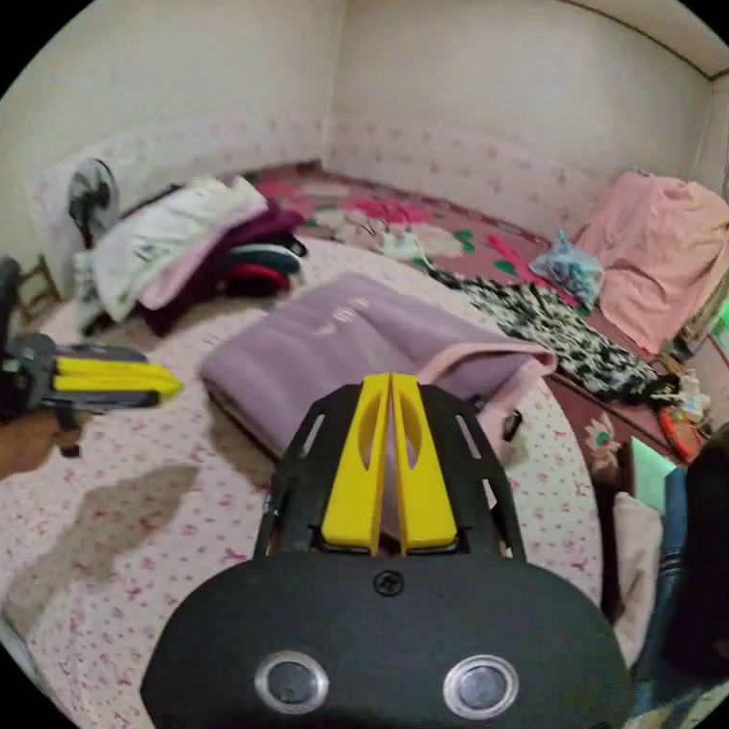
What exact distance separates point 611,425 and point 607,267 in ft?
3.344

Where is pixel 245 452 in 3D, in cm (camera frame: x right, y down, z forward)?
(-14.6, 10.4, 29.6)

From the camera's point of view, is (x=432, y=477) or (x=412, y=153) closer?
(x=432, y=477)

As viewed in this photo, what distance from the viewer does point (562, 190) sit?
4.491 ft

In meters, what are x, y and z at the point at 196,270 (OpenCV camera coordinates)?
(-0.298, -0.167, 0.407)

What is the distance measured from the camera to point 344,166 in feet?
7.281

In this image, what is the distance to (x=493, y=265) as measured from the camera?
1.019 meters

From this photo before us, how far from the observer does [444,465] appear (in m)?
0.073

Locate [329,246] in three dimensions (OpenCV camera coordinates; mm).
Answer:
(-101, -331, 712)

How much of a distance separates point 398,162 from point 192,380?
2.461 m

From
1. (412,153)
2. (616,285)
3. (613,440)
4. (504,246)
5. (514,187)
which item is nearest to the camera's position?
(613,440)

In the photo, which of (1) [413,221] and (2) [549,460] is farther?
(1) [413,221]

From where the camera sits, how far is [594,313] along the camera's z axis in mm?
876

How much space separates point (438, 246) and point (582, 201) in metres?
1.445

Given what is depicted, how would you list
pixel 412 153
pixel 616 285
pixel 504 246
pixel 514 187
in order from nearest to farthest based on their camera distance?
1. pixel 616 285
2. pixel 504 246
3. pixel 514 187
4. pixel 412 153

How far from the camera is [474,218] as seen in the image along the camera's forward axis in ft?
5.316

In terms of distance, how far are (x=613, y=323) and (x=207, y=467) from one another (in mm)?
1448

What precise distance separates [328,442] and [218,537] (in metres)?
0.254

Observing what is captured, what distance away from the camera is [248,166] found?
5.775ft

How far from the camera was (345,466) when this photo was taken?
0.076 meters

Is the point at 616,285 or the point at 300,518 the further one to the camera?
the point at 616,285

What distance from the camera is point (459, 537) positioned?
2.23 inches

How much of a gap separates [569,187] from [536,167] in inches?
11.26
